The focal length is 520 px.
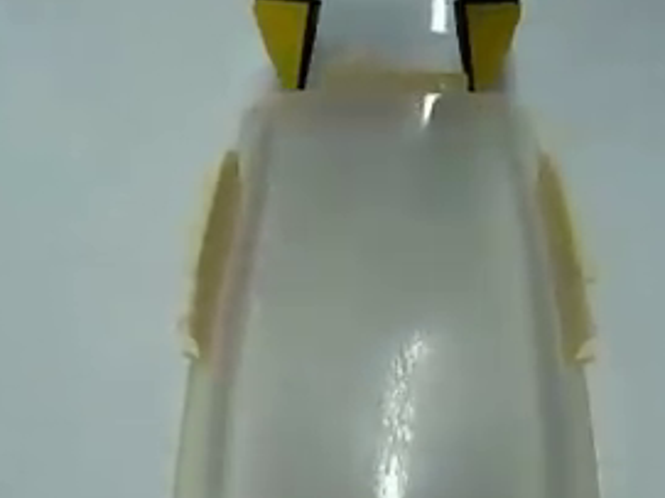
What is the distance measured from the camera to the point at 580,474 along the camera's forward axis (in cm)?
12.0

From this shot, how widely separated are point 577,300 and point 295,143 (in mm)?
110

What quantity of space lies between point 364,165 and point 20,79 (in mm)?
241

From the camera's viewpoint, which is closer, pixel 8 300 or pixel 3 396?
pixel 3 396

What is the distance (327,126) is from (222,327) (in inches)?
3.33

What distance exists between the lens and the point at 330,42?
243 mm

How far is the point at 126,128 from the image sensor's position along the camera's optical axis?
0.221 m

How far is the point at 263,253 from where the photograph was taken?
0.161m

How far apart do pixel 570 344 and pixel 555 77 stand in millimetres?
144

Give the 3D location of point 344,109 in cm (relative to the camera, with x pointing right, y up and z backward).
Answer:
(0.4, 5.4, -19.5)

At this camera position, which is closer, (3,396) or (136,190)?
(3,396)

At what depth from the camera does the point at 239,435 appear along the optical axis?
0.439ft

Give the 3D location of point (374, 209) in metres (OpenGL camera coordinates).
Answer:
(0.013, 0.013, -0.167)

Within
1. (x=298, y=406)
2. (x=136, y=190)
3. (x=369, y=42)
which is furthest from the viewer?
(x=369, y=42)

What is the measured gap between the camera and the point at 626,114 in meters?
0.207

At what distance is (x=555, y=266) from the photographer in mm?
152

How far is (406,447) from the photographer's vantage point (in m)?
0.124

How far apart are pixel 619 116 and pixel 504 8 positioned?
79 mm

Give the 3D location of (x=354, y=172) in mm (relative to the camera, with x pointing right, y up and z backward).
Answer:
(7, 26, -177)

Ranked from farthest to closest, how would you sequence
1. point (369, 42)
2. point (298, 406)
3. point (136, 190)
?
point (369, 42)
point (136, 190)
point (298, 406)

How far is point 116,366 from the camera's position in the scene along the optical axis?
15.3 cm

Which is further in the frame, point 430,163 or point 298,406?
point 430,163
